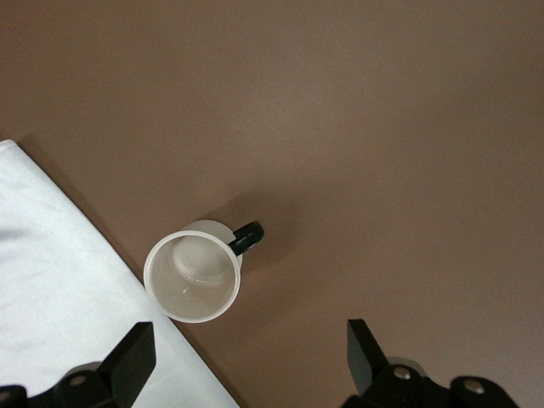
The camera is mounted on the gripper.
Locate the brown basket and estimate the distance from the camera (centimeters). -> The camera can't see the brown basket from here.
